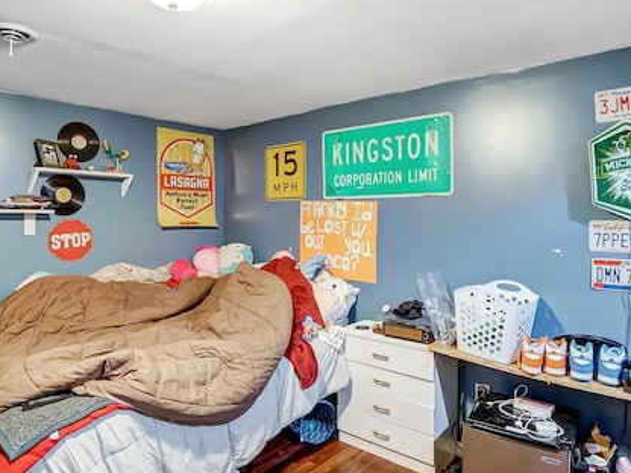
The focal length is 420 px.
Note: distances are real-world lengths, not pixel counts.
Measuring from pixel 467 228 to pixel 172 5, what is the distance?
1956 mm

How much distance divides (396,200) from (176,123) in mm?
2142

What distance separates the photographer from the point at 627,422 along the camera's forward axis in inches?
79.8

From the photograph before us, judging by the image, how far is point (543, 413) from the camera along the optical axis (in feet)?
6.77

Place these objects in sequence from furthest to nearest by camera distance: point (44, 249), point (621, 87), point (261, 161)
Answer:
point (261, 161) → point (44, 249) → point (621, 87)

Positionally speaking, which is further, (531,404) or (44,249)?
(44,249)

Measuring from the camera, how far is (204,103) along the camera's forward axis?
3.11 meters

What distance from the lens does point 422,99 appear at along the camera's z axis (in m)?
2.68

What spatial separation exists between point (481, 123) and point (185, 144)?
8.39ft

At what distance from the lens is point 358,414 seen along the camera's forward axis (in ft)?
8.78

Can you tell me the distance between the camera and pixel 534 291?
7.49ft

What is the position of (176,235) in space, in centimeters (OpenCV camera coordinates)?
(-124, -1, 377)

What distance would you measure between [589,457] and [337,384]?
1319 mm

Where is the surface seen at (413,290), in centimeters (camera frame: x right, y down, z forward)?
(66, 36, 281)

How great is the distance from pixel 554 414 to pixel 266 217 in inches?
99.3

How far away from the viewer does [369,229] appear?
3.00 meters

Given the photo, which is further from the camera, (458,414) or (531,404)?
(458,414)

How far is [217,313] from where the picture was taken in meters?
2.51

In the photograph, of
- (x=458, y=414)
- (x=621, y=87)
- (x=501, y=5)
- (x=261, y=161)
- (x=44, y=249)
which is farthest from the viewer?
(x=261, y=161)

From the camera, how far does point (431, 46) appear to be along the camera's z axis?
2.01 meters

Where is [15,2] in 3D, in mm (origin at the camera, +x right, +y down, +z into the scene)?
(-1154, -907, 1596)

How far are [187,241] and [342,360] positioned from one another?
76.0 inches

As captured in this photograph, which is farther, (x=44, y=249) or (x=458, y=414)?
(x=44, y=249)
